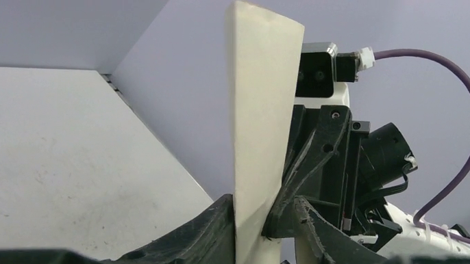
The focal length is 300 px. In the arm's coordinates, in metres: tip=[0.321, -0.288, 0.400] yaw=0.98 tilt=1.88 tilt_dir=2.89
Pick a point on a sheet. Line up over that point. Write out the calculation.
Sheet: pixel (253, 222)
Where the gripper would land: (264, 201)
Error right in the picture ≈ -0.001 m
Error up in the picture ≈ -0.011 m
Picture right, in the arm's axes = (cos(yaw), sin(yaw)) = (cos(0.98), sin(0.98)) = (0.557, 0.830)
Picture up, in the arm's axes = (-sin(yaw), cos(yaw)) = (-0.830, 0.557)
Move = error right · picture right + error up · picture up = -0.001 · (0.557, 0.830) + (-0.011) · (-0.830, 0.557) = (0.009, -0.007) m
Target = tip + move = (0.321, -0.288) + (0.009, -0.007) = (0.330, -0.295) m
Distance to move = √(0.009² + (-0.007)²) = 0.011 m
Lined up before moving (within 0.02 m)? 0.011 < 0.02, so yes
